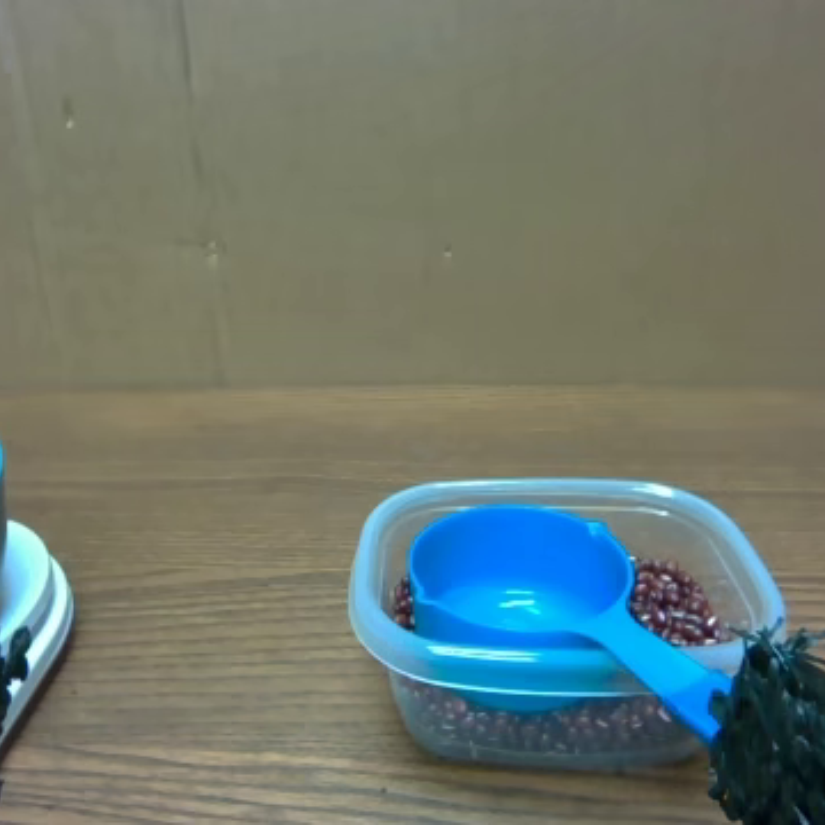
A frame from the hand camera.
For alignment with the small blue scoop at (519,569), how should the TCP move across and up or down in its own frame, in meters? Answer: Shift 0.064m right and 0.133m down.
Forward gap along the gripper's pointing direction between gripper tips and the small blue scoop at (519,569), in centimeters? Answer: Approximately 20.1cm.
